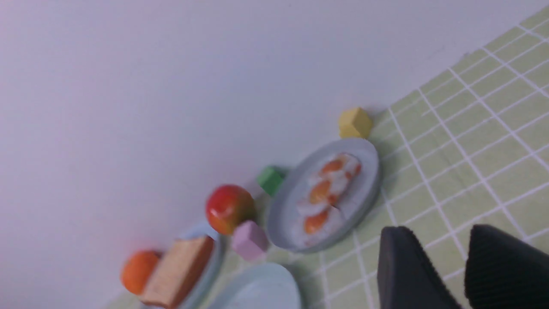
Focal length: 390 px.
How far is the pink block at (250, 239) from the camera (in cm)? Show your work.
Real size ≈ 5.1 cm
Edges: (238, 254), (261, 228)
Apparent size = √((261 - 238)² + (254 - 228)²) = 35 px
Distance from the camera = focal length · real size / apparent size = 390 · 5.1 / 35 = 56.8 cm
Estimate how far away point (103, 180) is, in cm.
67.0
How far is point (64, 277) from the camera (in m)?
0.821
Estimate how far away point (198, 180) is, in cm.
66.7
